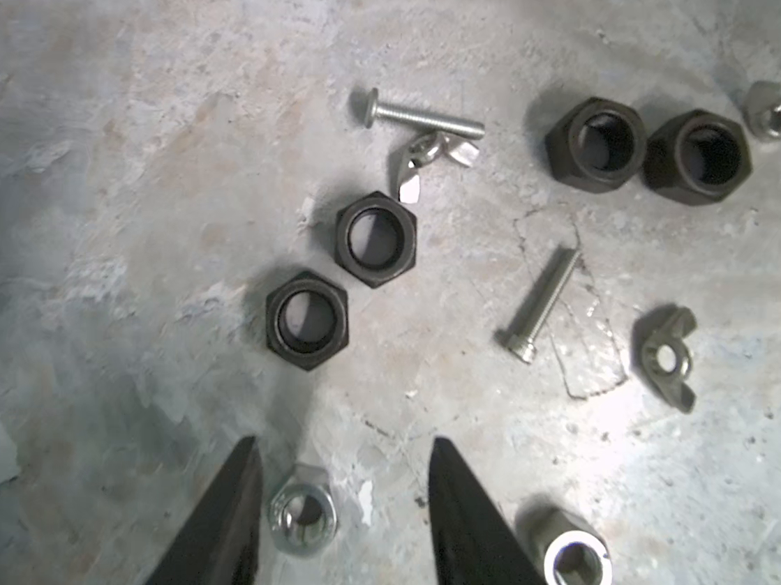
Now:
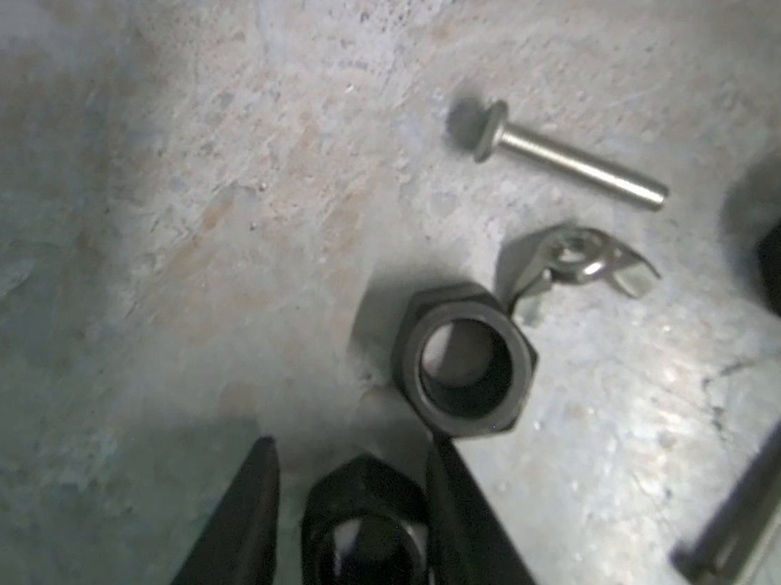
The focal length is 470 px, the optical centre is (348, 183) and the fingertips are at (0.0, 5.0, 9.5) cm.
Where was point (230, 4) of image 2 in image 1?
out of view
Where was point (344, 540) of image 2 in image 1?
[292, 309]
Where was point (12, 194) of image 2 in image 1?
[59, 94]
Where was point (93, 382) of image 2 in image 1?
[111, 224]
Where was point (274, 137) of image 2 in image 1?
[247, 63]
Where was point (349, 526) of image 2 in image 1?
[294, 299]
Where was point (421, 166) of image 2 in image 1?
[342, 85]
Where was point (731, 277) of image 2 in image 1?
[530, 157]
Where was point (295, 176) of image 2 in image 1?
[260, 88]
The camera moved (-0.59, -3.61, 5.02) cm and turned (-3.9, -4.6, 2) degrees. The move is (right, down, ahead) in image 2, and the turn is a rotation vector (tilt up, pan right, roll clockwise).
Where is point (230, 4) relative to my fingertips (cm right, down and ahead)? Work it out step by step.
In image 1: out of view, so can't triangulate
Estimated depth ≈ 9.9 cm
Right of the camera ≈ -2.5 cm
Down from the camera ≈ -3.5 cm
From the fingertips = (right, down, depth) - fingertips = (-2.5, -3.5, 9.9) - (0.0, 5.0, 9.5) = (-2.5, -8.5, 0.4) cm
Between the fingers? no
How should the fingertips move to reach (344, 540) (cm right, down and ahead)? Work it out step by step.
In image 1: (292, 309)
Lens distortion: small
Without the rotation = (292, 309) rotated by (3.9, 4.6, -2) degrees = (334, 276)
Disparity in y = 276 - 540 = -264 px
Pixels from centre = 276 - 183 = 93 px
Depth = (focal length · move down - pixels from centre · move ahead) / disparity = (470 · (-3.61) - 93 · 5.02) / (-264) = (-1696.7 - 466.86) / (-264) = -2163.56 / (-264) = 8.2 cm
Right of the camera ≈ -0.1 cm
Down from the camera ≈ 5.9 cm
From the fingertips = (right, down, depth) - fingertips = (-0.1, 5.9, 8.2) - (0.0, 5.0, 9.5) = (-0.1, 0.9, -1.3) cm
Between the fingers? yes
